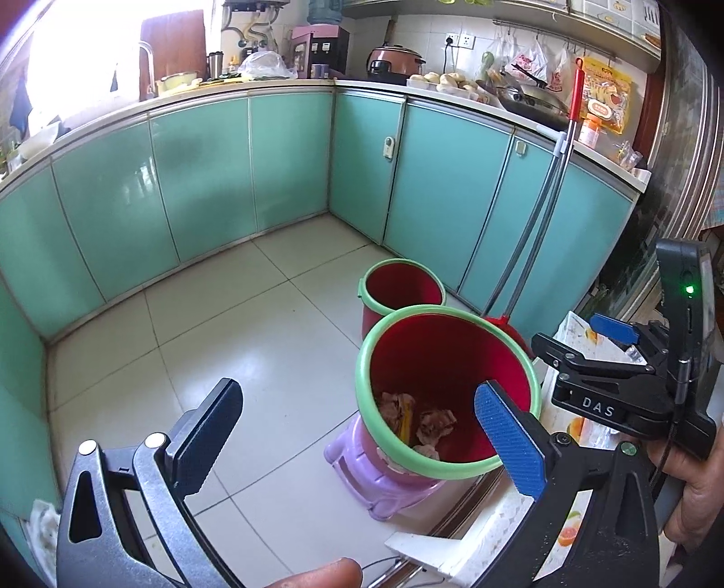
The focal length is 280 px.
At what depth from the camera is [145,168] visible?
706 millimetres

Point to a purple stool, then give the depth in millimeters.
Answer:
(385,480), 420 millimeters

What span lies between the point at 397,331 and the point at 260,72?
122.1 centimetres

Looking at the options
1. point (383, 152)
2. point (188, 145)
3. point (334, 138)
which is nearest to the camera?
point (188, 145)

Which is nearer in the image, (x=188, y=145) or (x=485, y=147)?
(x=485, y=147)

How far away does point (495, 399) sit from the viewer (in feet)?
0.302

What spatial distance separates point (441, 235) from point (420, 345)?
0.704 metres

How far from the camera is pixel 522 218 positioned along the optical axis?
0.736 m

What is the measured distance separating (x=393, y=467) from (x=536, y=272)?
767mm

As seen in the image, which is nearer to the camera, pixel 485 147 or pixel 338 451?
pixel 338 451

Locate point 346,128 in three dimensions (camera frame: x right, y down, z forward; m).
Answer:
(-0.046, -0.775, 1.107)

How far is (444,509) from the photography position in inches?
21.42

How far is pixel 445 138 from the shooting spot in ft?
2.653

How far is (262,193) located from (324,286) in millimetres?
533

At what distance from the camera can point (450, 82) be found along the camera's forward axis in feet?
2.438

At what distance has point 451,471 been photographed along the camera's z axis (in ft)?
0.765

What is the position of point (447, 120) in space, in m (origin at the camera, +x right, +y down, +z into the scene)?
(0.307, -0.596, 0.764)

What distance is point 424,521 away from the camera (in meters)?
0.521
